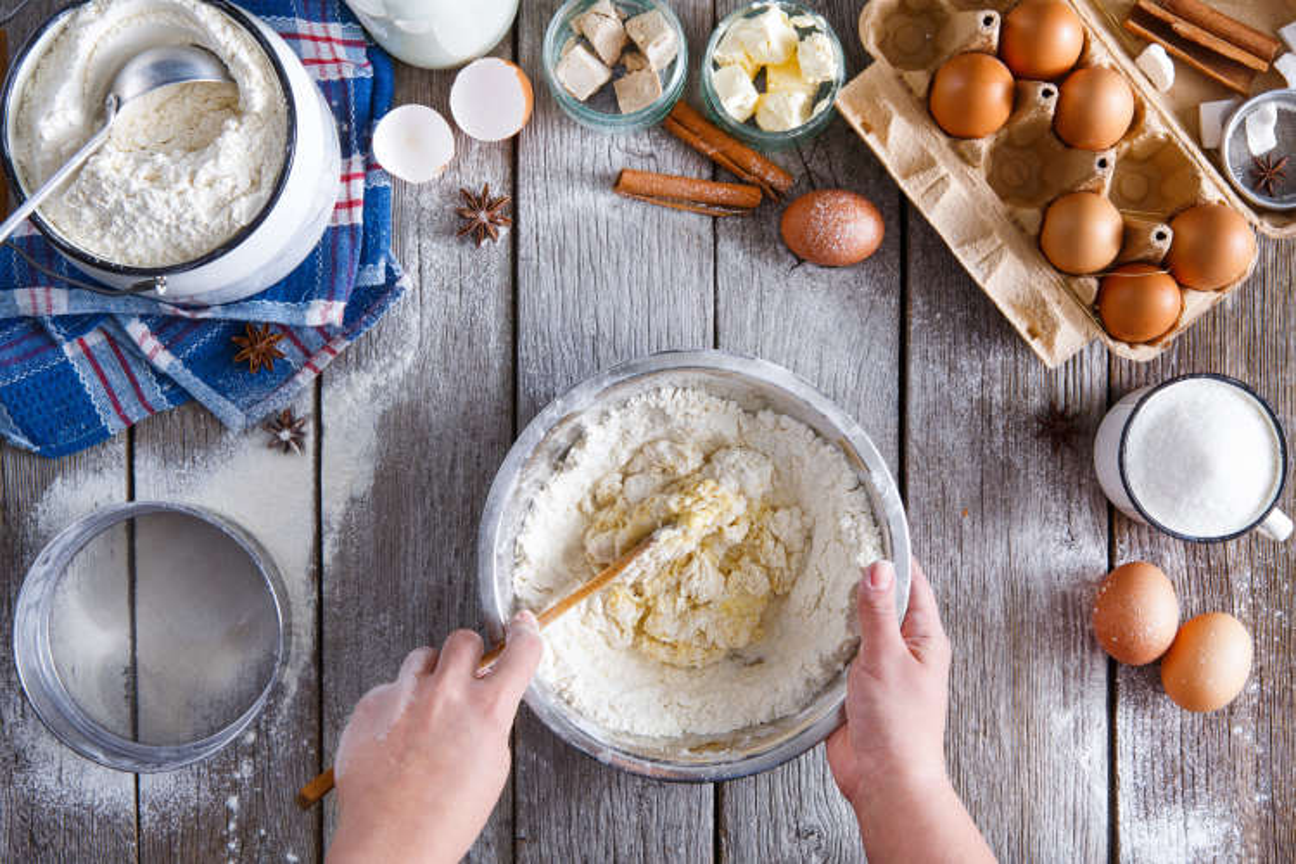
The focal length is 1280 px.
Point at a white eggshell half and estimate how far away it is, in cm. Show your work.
Location: (413, 144)
Endpoints: (374, 132), (453, 154)
Span in the image = √((453 − 374)² + (154 − 132)²) = 82 px
Physical span ≈ 4.5 cm
Distance = focal length × physical span / span in the image = 1280 × 4.5 / 82 = 70.2 cm
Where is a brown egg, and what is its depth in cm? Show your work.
Location: (832, 227)
Endpoints: (780, 225), (883, 230)
Span in the image = √((883 − 780)² + (230 − 225)²) = 103 px
Physical span ≈ 5.5 cm
Distance = focal length × physical span / span in the image = 1280 × 5.5 / 103 = 68.3 cm
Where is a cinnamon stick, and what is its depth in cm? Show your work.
Location: (688, 192)
Endpoints: (612, 187), (759, 203)
Span in the image = √((759 − 612)² + (203 − 187)²) = 148 px
Physical span ≈ 8.1 cm
Distance = focal length × physical span / span in the image = 1280 × 8.1 / 148 = 70.1 cm
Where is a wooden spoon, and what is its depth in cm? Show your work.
Location: (495, 652)
Endpoints: (298, 804), (667, 524)
Span in the image = √((667 − 298)² + (804 − 524)²) = 463 px
Physical span ≈ 22.6 cm
Distance = focal length × physical span / span in the image = 1280 × 22.6 / 463 = 62.5 cm
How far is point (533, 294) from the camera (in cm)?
70.7
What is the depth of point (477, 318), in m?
0.708
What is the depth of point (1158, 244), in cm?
64.7
